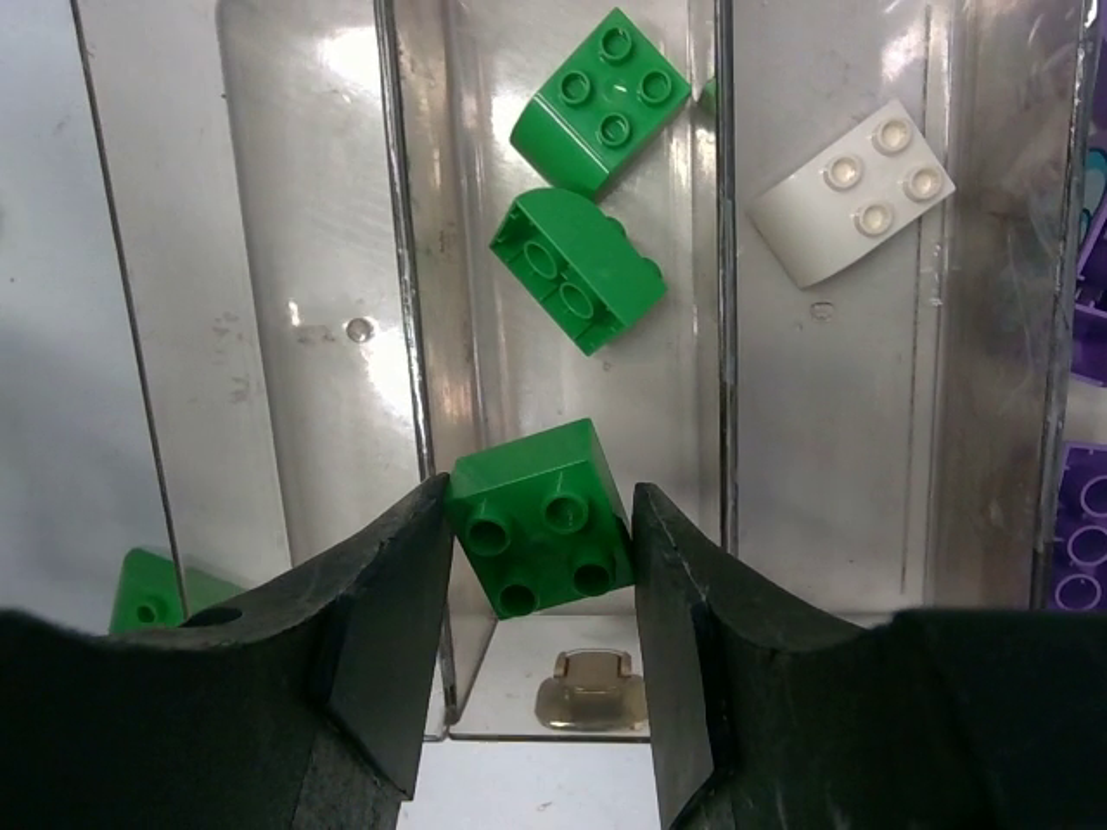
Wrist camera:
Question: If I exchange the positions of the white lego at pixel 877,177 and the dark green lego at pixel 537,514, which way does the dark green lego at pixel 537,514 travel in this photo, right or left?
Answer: Right

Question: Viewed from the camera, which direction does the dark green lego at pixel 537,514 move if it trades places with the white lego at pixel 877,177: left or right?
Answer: Right

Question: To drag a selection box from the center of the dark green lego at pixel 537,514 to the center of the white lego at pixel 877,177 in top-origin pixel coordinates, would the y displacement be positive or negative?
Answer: Negative

